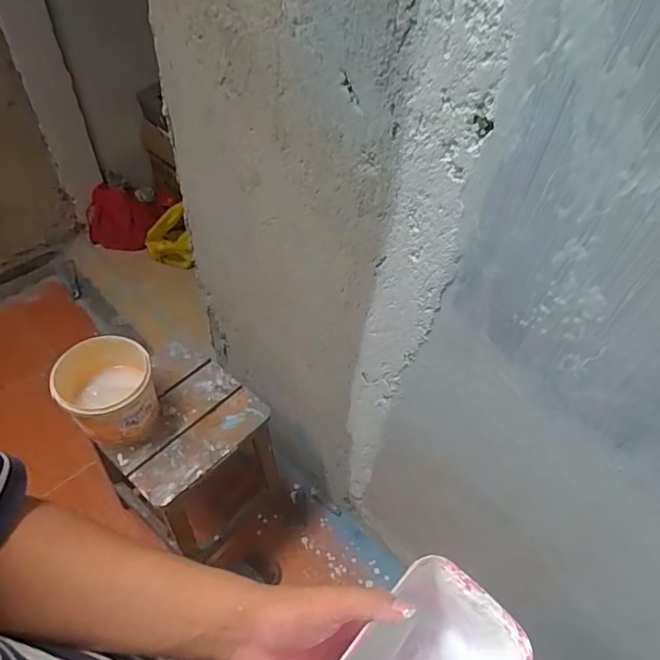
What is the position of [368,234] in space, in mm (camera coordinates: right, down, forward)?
(57, -139, 751)

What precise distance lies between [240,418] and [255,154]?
528 mm

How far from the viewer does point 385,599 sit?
13.88 inches

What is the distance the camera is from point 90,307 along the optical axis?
6.124ft

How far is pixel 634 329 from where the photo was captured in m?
0.515

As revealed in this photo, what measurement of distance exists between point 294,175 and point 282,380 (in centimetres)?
62.8

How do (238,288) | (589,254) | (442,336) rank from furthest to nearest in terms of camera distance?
(238,288) > (442,336) > (589,254)

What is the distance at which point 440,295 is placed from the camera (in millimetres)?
709

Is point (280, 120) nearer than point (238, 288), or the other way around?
point (280, 120)

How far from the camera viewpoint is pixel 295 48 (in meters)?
0.668

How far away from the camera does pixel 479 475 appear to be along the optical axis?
0.820 metres

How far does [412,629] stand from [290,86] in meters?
0.668

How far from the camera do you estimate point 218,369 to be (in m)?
1.153

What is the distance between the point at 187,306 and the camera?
1999 millimetres

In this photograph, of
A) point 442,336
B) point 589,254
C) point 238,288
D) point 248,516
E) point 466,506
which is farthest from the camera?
point 248,516

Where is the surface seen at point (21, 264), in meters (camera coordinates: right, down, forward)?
(-1.075, -0.226, 1.841)

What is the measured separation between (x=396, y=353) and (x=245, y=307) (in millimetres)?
522

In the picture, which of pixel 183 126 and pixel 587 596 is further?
pixel 183 126

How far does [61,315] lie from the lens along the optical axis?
1.844 meters

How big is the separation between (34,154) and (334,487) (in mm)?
1308

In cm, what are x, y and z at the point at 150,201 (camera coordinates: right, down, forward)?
(-67.3, -48.3, 197.7)

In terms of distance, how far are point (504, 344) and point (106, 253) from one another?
1624 mm

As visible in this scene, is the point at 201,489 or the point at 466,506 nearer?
the point at 466,506
